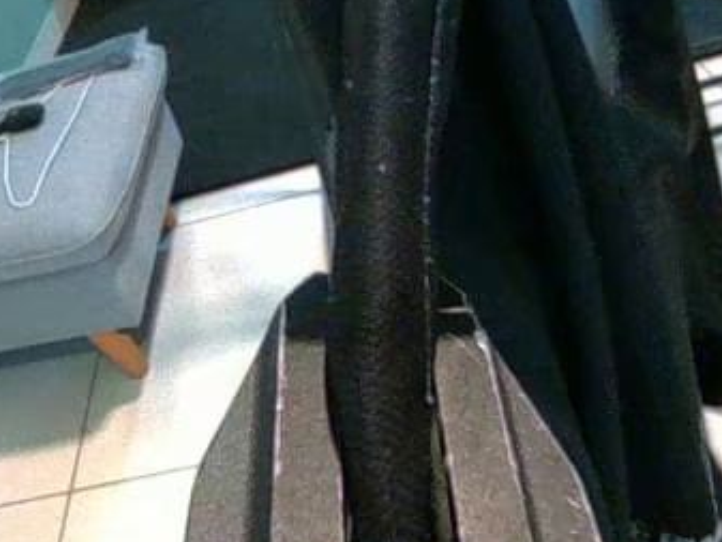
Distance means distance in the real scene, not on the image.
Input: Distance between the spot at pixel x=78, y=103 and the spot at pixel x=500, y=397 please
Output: 118.0cm
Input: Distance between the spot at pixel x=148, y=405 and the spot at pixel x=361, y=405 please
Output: 114.9cm
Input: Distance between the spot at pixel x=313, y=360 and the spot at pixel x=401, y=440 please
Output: 1.1cm
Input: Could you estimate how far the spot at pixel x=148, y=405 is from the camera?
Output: 117.5cm
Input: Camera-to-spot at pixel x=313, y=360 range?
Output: 8.0cm
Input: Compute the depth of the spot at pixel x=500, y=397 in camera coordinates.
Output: 7.9cm
